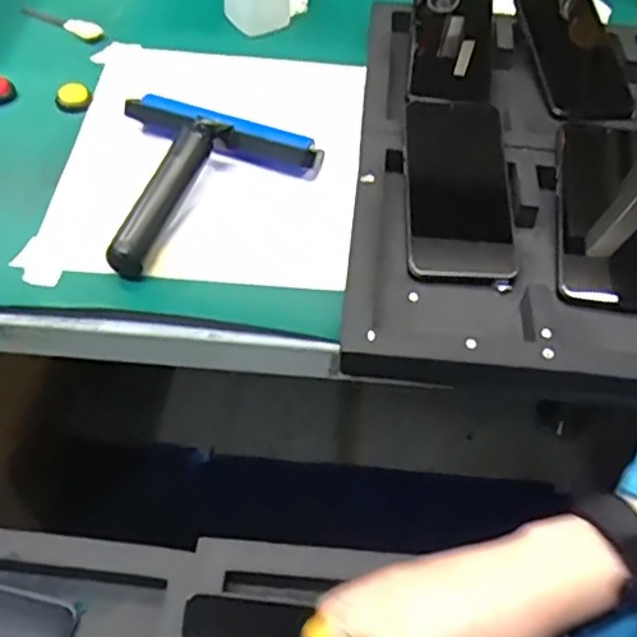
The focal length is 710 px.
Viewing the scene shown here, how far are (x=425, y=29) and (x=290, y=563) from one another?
94.6 centimetres

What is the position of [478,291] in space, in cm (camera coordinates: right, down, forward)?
(11.0, -1.8, 49.2)

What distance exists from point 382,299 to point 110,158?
0.877ft

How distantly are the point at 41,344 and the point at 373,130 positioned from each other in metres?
0.308

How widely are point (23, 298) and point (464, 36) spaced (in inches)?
32.89

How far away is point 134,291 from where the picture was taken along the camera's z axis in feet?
1.616

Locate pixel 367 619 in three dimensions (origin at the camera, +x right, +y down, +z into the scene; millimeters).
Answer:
(24, 149, 345)

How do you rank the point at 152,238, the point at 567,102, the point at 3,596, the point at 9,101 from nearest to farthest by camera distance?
the point at 3,596, the point at 152,238, the point at 9,101, the point at 567,102

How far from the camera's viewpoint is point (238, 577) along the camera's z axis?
0.420 m

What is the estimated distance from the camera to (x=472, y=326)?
457 mm

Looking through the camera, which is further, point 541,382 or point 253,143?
point 253,143

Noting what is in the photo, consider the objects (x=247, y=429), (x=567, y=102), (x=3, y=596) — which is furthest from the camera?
(x=247, y=429)

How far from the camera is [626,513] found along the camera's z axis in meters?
0.347

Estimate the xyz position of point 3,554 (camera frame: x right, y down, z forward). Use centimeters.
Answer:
(-20.3, 15.2, 44.5)

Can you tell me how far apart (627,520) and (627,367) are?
0.117m

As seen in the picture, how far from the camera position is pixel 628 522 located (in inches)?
13.49

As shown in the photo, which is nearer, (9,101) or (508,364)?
(508,364)

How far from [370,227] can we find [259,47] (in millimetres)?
434

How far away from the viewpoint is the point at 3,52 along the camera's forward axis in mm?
698

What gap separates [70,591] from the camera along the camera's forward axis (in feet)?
1.456

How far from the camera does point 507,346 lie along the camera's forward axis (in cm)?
44.2

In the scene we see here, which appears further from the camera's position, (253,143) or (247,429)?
(247,429)

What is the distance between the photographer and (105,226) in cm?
53.1
